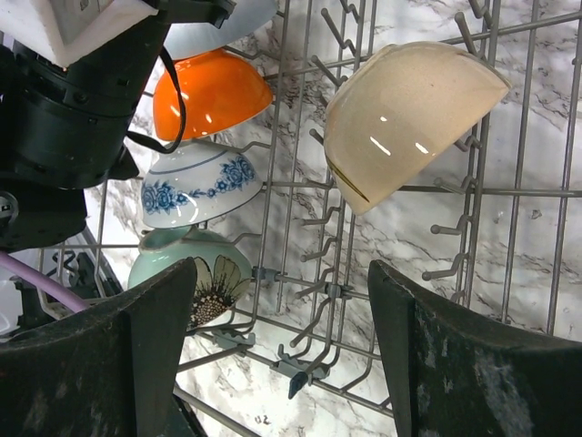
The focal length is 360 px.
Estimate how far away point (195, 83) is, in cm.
29.7
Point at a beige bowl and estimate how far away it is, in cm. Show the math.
Pixel: (419, 95)
Edge pixels: (331, 169), (467, 52)
Apparent size = √((467 − 331)² + (169 − 52)²) = 179 px
True size ≈ 9.3 cm
Depth = focal length × true size / apparent size = 360 × 9.3 / 179 = 18.7 cm
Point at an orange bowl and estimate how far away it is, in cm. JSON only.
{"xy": [225, 91], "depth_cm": 29.8}
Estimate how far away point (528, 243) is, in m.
0.257
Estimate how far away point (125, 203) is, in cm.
56.9
